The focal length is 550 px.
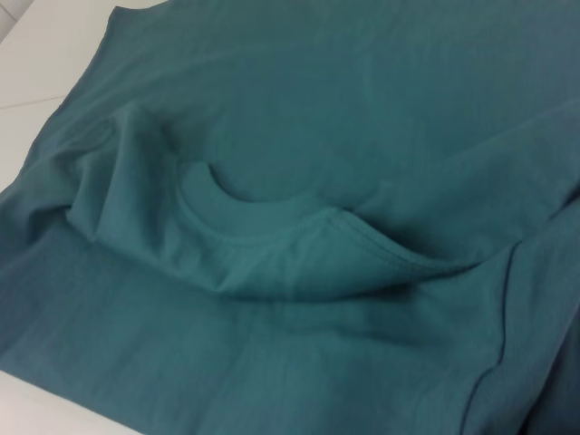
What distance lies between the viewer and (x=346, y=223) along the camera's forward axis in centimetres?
29.3

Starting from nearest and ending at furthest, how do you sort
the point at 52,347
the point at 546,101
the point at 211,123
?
the point at 546,101 → the point at 52,347 → the point at 211,123

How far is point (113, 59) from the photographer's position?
59.3 cm

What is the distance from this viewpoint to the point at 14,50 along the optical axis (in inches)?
31.58

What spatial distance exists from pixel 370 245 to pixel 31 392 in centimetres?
23.2

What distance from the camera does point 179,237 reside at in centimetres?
36.5

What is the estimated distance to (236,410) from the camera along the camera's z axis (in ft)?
0.870

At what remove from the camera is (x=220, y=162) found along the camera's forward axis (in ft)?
1.293

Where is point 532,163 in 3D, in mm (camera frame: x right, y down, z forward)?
(115, -28, 269)

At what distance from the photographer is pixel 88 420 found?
30.8 centimetres

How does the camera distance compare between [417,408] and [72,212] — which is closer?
[417,408]

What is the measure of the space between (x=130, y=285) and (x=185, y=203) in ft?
0.221

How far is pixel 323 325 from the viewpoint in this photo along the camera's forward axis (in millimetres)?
270

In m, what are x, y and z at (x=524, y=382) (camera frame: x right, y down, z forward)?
(0.086, 0.061, 0.209)

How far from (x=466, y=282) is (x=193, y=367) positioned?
147 millimetres

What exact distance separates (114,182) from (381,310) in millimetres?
272

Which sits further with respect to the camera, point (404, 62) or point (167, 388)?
point (404, 62)

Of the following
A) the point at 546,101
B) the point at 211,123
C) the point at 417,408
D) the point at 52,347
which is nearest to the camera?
the point at 417,408

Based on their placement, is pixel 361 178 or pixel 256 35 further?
pixel 256 35

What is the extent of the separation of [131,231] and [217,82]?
150mm

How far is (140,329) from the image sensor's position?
13.00 inches

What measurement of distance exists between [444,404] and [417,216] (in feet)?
0.323

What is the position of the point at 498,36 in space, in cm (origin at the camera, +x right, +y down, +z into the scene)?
(12.3, -11.1, 33.6)
